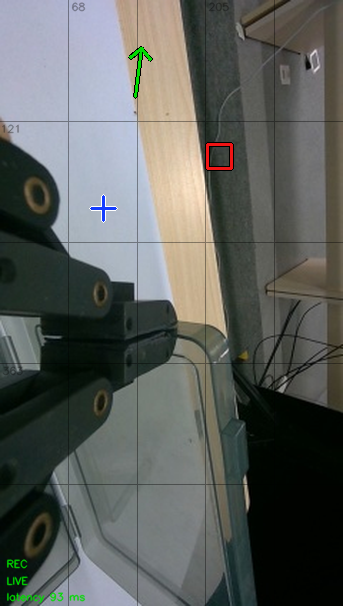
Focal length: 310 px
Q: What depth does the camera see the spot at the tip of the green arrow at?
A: around 0.274 metres
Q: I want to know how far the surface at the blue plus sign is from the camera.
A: around 0.245 metres
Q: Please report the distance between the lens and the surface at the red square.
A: around 1.300 metres
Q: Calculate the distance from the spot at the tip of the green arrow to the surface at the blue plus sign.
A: around 0.157 metres
